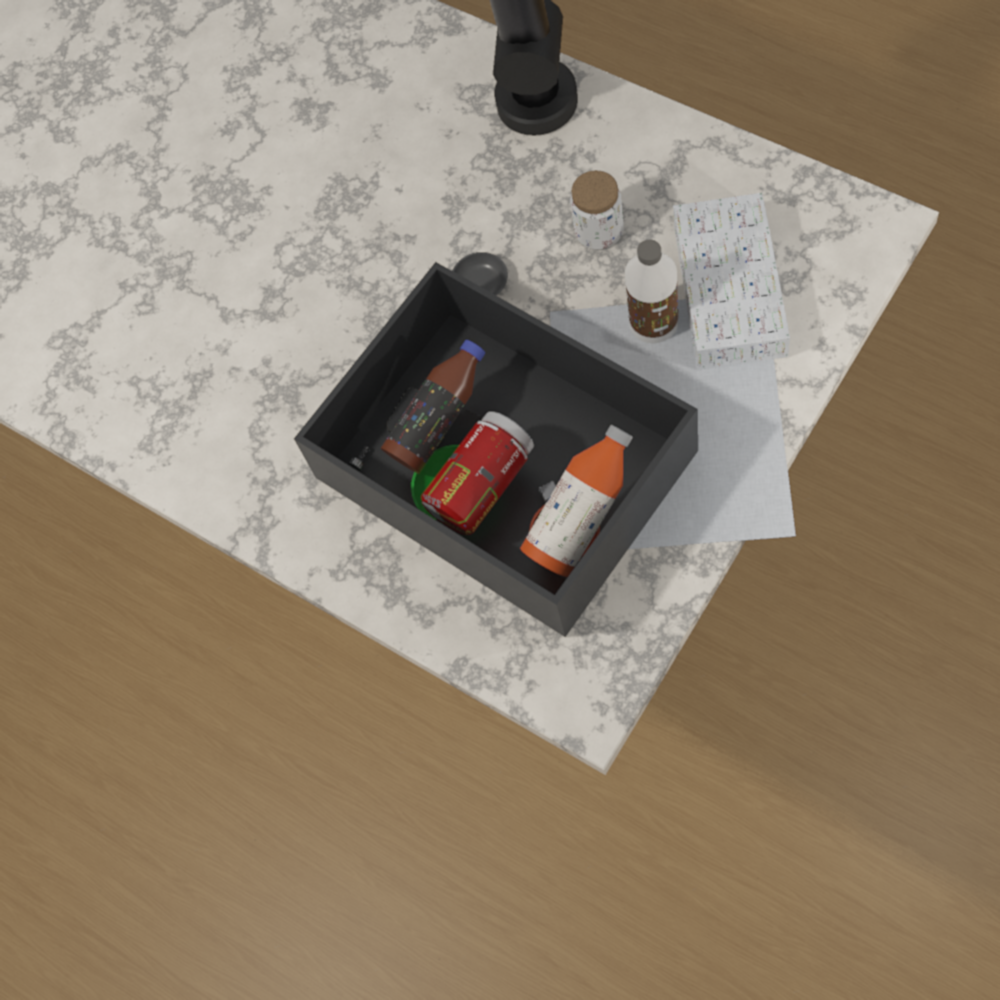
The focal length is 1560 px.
(1) How far does the camera sit from the bowl at (483, 271)?
Options: 12 feet | 7 feet
Solution: 7 feet
(2) i need the depth for the surface at (693, 269)
Options: 10 feet | 7 feet
Solution: 7 feet
(3) What's the z-distance of the jar at (597, 209) from the camera?
Options: 15 feet | 10 feet | 7 feet | 5 feet
Solution: 7 feet
(4) Which sits closer to the camera, the box at (730, 281) or the surface at (832, 415), in this frame?
Options: the box at (730, 281) | the surface at (832, 415)
Solution: the box at (730, 281)
(5) I'd like the distance from the camera to the bottle at (578, 505).
Options: 3 feet | 6 feet | 2 feet
Solution: 6 feet
(6) Estimate the distance from the camera to the surface at (495, 309).
Options: 7 feet | 14 feet
Solution: 7 feet
